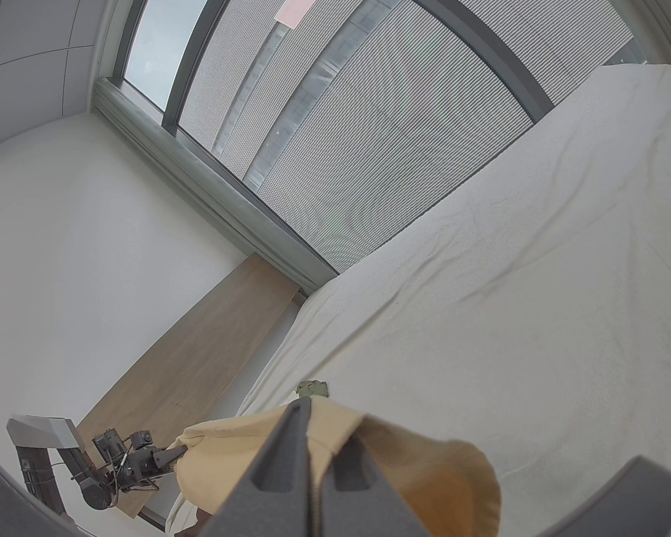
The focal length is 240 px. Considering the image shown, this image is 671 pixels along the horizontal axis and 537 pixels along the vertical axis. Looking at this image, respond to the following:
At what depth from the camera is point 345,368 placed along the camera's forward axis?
0.577 meters

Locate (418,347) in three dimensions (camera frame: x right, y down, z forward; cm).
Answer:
(16.4, 15.1, 43.6)

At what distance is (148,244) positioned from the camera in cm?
111.1

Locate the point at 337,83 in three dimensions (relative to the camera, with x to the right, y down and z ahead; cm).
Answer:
(2.9, -88.1, 96.1)

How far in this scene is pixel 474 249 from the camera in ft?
1.708

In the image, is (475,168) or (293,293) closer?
(475,168)

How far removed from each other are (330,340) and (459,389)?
515 millimetres

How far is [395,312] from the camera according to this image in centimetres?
60.2

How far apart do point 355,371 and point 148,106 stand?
2.181m

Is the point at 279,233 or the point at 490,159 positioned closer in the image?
the point at 490,159

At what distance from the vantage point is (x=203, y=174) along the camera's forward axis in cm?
124.7

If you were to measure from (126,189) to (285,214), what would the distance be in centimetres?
109.0

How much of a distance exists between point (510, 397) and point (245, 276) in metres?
1.360

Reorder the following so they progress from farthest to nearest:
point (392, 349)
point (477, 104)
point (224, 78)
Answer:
point (224, 78)
point (477, 104)
point (392, 349)

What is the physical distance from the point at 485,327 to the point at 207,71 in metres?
1.773

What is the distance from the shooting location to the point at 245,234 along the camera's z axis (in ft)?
4.579

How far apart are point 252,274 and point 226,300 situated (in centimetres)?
25.7

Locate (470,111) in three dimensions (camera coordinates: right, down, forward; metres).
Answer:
(0.608, -0.688, 0.863)

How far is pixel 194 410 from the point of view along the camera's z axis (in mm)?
801

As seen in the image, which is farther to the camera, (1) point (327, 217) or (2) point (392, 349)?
(1) point (327, 217)

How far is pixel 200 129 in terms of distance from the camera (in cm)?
129.3

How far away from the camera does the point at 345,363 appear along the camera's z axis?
59.3cm

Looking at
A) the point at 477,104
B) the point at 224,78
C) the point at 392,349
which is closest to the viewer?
the point at 392,349
